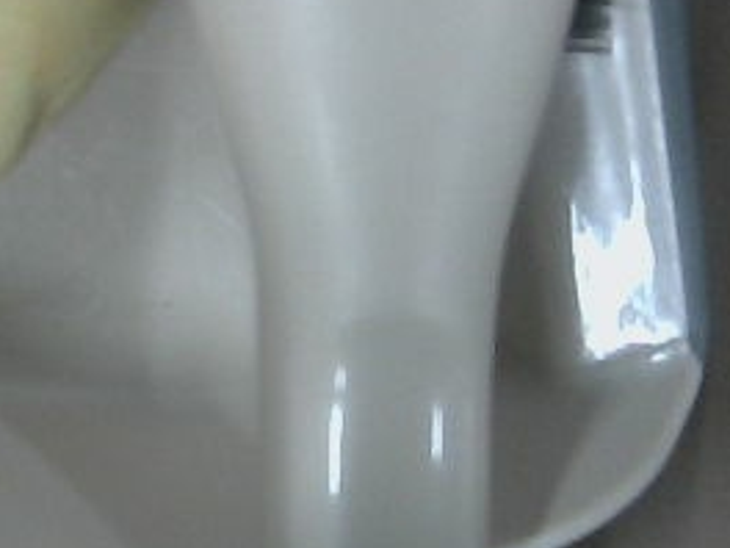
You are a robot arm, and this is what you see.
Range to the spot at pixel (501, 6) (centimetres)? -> It's about 12.8 centimetres away.
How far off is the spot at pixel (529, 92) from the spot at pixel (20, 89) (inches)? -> I'd say 2.1 inches.
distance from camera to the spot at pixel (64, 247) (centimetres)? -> The depth is 18.4 centimetres.
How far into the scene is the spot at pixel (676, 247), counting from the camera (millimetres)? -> Its depth is about 173 millimetres.
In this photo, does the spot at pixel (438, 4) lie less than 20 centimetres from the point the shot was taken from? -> Yes
